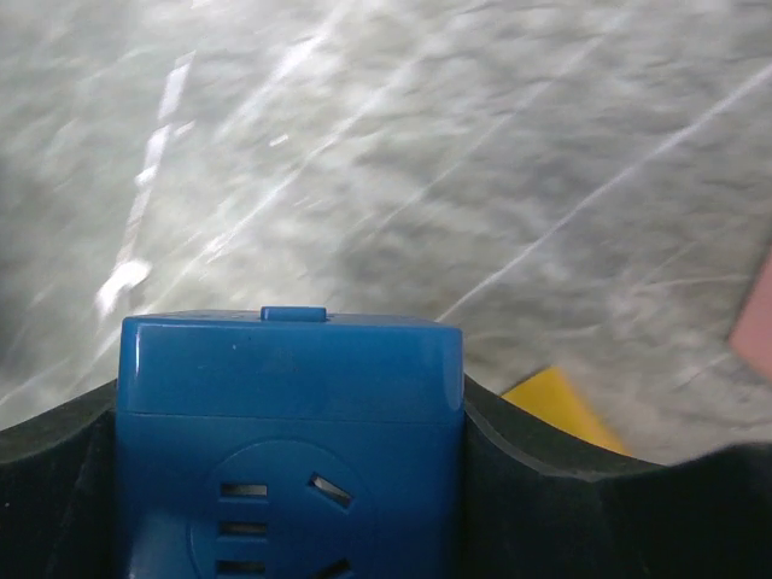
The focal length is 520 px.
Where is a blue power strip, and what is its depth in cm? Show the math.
Pixel: (290, 404)
Opposite edges: (116, 443), (460, 443)
Size in the image = 460 − 116 = 344 px
True size ≈ 5.9 cm
Depth = focal length × true size ÷ size in the image = 520 × 5.9 ÷ 344 = 8.9 cm
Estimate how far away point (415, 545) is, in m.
0.089
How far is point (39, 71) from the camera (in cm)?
19.9
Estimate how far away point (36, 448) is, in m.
0.071
